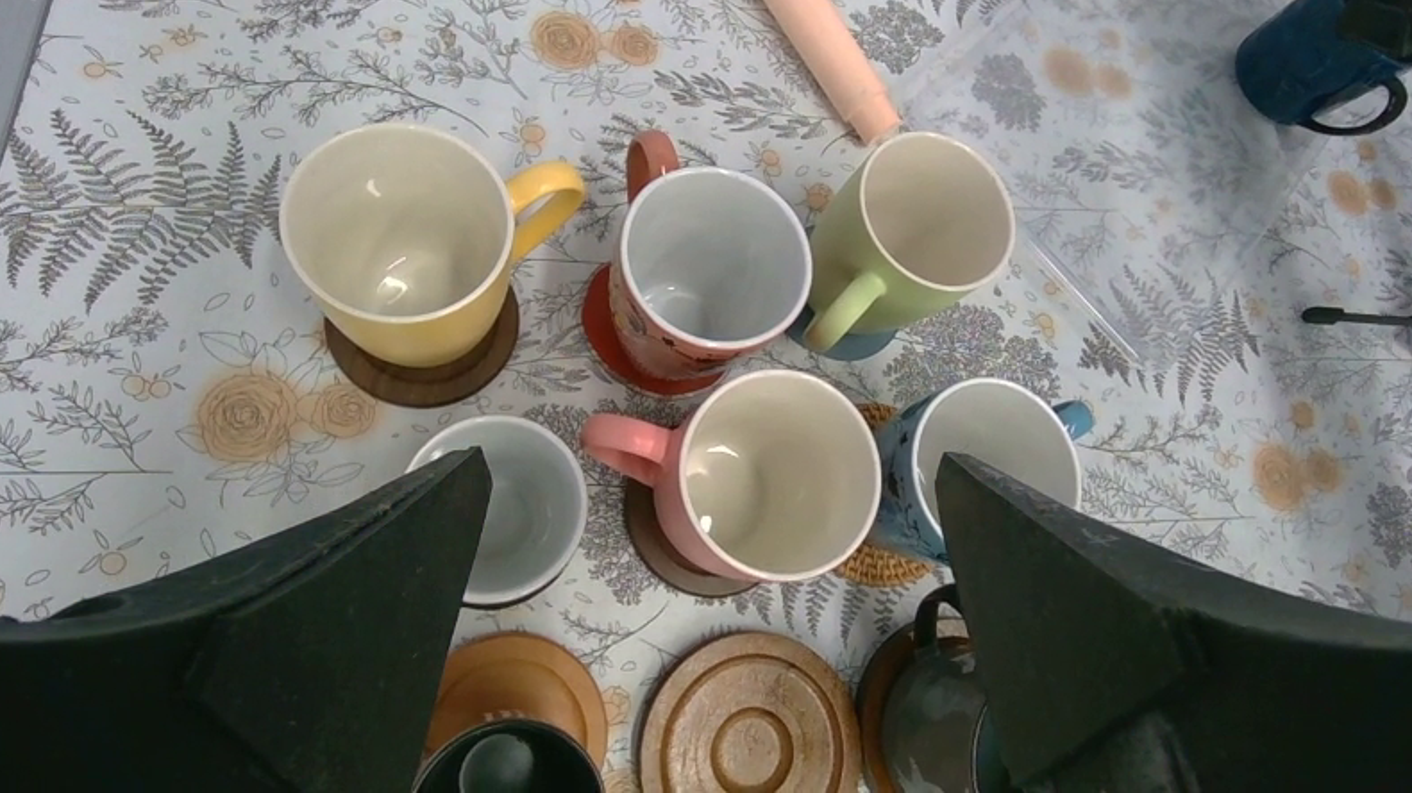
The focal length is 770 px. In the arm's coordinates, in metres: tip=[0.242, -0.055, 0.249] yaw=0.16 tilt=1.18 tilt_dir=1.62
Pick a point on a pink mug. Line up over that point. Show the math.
Pink mug: at (762, 472)
Where the gripper would land: (578, 550)
Offset right in the image ≈ 0.089 m
Offset up in the image ≈ 0.040 m
Image right, in the arm's axes = (cos(yaw), sin(yaw)) = (cos(0.16), sin(0.16)) = (0.987, 0.159)
Image up, in the arm's axes = (-sin(yaw), cos(yaw)) = (-0.159, 0.987)
Move = offset right * image right + offset up * image up = 0.089 * (0.987, 0.159) + 0.040 * (-0.159, 0.987) = (0.081, 0.054) m
Goal = tip + move = (0.242, -0.055) + (0.081, 0.054) = (0.323, -0.001) m
Length of the move = sqrt(0.081^2 + 0.054^2) = 0.097 m
Lined up before moving (within 0.02 m)? 0.097 >= 0.02, so no
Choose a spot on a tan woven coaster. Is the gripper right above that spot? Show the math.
Tan woven coaster: at (876, 568)
Where the gripper would land: (578, 550)
Offset right in the image ≈ 0.156 m
Offset up in the image ≈ -0.006 m
Image right, in the arm's axes = (cos(yaw), sin(yaw)) = (cos(0.16), sin(0.16)) = (0.987, 0.159)
Image up, in the arm's axes = (-sin(yaw), cos(yaw)) = (-0.159, 0.987)
Move = offset right * image right + offset up * image up = 0.156 * (0.987, 0.159) + (-0.006) * (-0.159, 0.987) = (0.155, 0.019) m
Goal = tip + move = (0.242, -0.055) + (0.155, 0.019) = (0.397, -0.036) m
Length of the move = sqrt(0.155^2 + 0.019^2) = 0.156 m
Lined up (within 0.02 m)? 0.156 >= 0.02, so no
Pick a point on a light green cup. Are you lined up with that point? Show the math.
Light green cup: at (914, 238)
Where the gripper would land: (578, 550)
Offset right in the image ≈ 0.172 m
Offset up in the image ≈ 0.172 m
Image right, in the arm's axes = (cos(yaw), sin(yaw)) = (cos(0.16), sin(0.16)) = (0.987, 0.159)
Image up, in the arm's axes = (-sin(yaw), cos(yaw)) = (-0.159, 0.987)
Move = offset right * image right + offset up * image up = 0.172 * (0.987, 0.159) + 0.172 * (-0.159, 0.987) = (0.142, 0.197) m
Goal = tip + move = (0.242, -0.055) + (0.142, 0.197) = (0.384, 0.142) m
Length of the move = sqrt(0.142^2 + 0.197^2) = 0.243 m
Lined up (within 0.02 m)? 0.243 >= 0.02, so no
